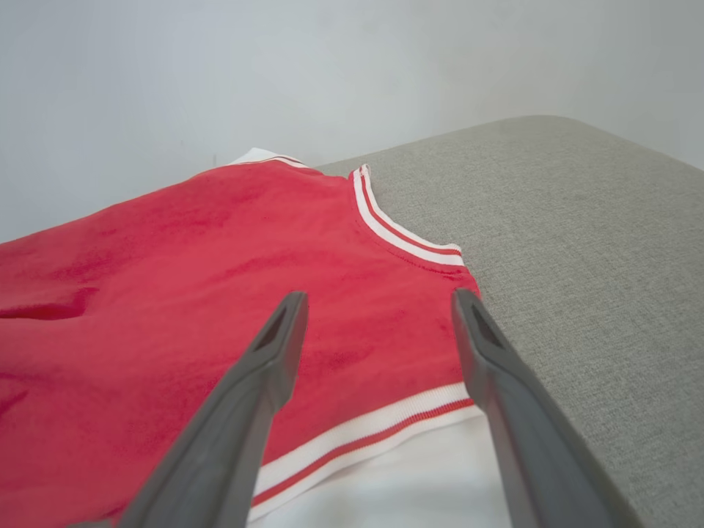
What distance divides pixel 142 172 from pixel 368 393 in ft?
1.82

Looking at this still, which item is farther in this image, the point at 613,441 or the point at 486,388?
the point at 613,441

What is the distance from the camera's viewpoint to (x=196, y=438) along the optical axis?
65 millimetres

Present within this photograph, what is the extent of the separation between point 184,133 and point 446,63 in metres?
0.39

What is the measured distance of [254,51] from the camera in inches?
20.01

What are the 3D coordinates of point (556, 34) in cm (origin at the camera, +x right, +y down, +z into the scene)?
(30.3, -34.3, 52.1)

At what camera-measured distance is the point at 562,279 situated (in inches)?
7.45

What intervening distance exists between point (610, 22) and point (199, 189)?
63.2 centimetres

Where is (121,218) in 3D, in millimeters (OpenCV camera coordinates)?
(-180, -35, 305)

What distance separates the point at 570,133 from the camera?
0.36m

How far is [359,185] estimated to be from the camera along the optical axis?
304 millimetres

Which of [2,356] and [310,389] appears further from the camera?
[2,356]

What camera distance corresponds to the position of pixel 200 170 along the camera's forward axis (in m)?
0.58

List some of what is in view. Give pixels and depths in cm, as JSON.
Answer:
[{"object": "grey fabric-covered bench", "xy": [655, 293], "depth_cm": 16.7}, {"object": "white wall", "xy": [215, 74], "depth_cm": 51.8}, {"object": "red knit garment", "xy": [141, 293], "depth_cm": 25.8}]

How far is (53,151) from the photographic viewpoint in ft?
1.79

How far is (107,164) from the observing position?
563mm

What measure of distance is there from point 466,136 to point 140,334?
1.221 ft

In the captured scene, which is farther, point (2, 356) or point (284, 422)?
point (2, 356)
